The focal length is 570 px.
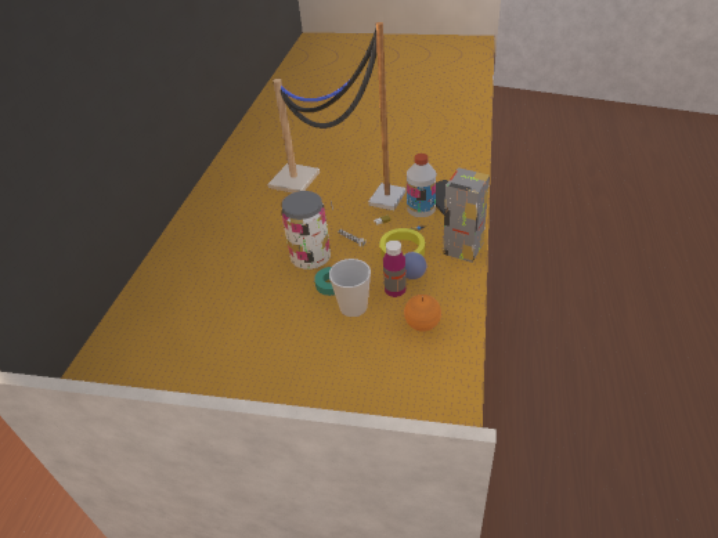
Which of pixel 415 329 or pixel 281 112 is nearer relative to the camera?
pixel 415 329

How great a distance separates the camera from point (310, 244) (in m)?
1.17

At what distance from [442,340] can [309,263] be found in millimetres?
333

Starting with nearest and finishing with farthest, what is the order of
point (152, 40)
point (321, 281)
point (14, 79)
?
point (14, 79)
point (321, 281)
point (152, 40)

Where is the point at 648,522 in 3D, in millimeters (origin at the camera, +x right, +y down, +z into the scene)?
(794, 695, 1550)

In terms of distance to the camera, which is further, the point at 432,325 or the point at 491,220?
the point at 491,220

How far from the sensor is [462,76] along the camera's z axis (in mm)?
1859

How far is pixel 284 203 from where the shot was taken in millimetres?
1146

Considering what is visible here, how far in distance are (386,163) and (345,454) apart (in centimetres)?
70.3

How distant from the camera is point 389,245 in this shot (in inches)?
42.45

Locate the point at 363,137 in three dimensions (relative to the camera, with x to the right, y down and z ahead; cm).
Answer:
(1.2, -37.5, 161.0)

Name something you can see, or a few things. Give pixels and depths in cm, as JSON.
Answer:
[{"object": "bottle", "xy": [394, 270], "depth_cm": 109.2}, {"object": "cup", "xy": [350, 275], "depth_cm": 111.7}, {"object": "jar", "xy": [306, 230], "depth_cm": 114.1}]

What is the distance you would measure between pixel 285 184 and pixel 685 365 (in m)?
1.49

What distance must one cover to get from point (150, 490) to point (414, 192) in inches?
31.30

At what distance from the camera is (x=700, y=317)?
6.731 feet

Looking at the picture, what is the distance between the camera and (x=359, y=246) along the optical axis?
4.145ft

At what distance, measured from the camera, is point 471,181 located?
1.10 meters

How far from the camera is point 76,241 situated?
106.3 centimetres
